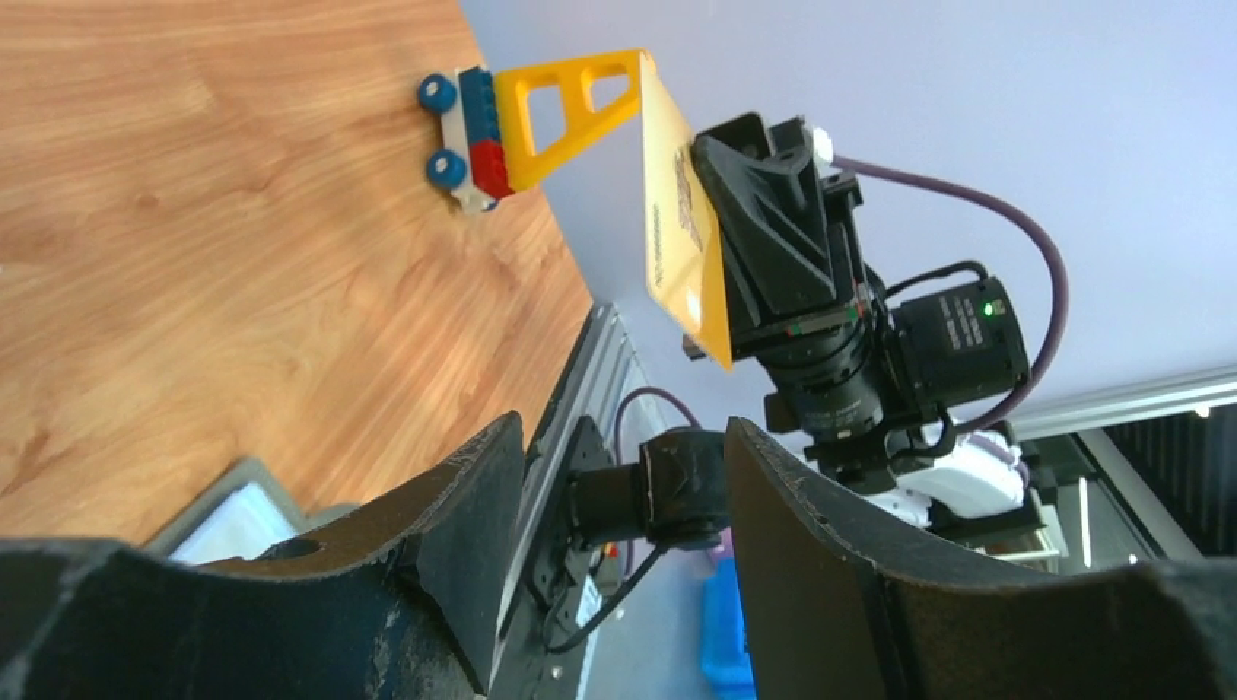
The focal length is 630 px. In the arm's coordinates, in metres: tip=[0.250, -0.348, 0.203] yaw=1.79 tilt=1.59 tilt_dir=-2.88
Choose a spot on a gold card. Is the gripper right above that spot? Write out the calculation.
Gold card: at (680, 218)
Where the gripper would land: (110, 568)
Gap right in the image ≈ -0.009 m (as if seen from straight overhead; perspective puts the point's pixel right of the landing spot)
Gap up in the image ≈ 0.060 m
Image right, in the arm's axes = (cos(yaw), sin(yaw)) = (cos(1.79), sin(1.79)) = (-0.217, 0.976)
Image up, in the arm's axes = (-sin(yaw), cos(yaw)) = (-0.976, -0.217)
Move = gap right × image right + gap up × image up = -0.009 × (-0.217, 0.976) + 0.060 × (-0.976, -0.217) = (-0.057, -0.022) m
Goal = tip + move = (0.250, -0.348) + (-0.057, -0.022) = (0.193, -0.370) m
Distance to move = √((-0.057)² + (-0.022)²) = 0.061 m
Lined up (within 0.02 m)? 0.061 ≥ 0.02, so no
